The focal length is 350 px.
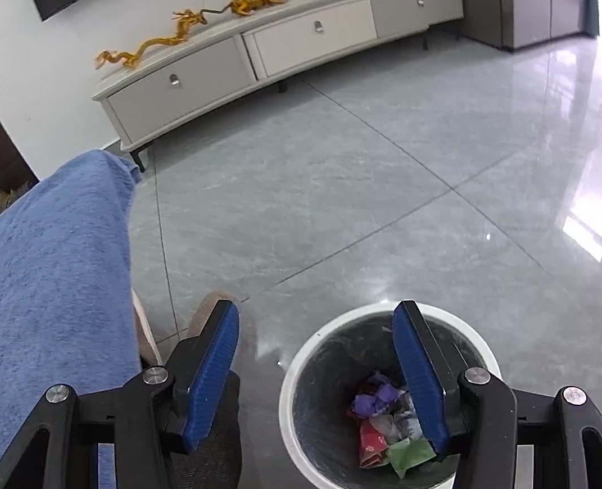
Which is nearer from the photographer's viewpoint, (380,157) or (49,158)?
(380,157)

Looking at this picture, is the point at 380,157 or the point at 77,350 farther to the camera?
the point at 380,157

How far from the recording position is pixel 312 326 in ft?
2.32

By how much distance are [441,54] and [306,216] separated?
1192mm

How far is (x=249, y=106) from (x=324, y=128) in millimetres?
471

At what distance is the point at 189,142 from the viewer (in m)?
1.41

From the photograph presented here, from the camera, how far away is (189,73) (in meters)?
1.18

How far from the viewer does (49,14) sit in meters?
0.92

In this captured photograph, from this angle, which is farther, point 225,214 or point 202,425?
point 225,214

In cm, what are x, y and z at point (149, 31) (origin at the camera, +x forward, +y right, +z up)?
(122.1, -68.6, 92.4)

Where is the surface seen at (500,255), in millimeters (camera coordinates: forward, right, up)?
(679, 440, -31)

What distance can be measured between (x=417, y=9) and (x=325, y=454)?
1746 millimetres

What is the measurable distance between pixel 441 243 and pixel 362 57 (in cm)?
124.2

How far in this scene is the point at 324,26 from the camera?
1.25 m

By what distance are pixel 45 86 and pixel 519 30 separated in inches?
90.10

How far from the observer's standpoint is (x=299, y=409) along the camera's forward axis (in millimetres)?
372

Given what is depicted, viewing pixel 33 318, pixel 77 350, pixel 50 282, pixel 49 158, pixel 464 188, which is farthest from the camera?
pixel 49 158

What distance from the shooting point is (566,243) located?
25.17 inches

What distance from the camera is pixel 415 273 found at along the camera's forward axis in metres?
0.72

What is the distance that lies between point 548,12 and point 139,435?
7.092 feet

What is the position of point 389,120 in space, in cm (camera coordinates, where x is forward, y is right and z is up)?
(112.7, 30.8, 42.9)

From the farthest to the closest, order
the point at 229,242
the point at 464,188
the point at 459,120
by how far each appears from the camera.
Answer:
the point at 459,120 > the point at 229,242 > the point at 464,188

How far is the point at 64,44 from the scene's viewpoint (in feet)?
3.54
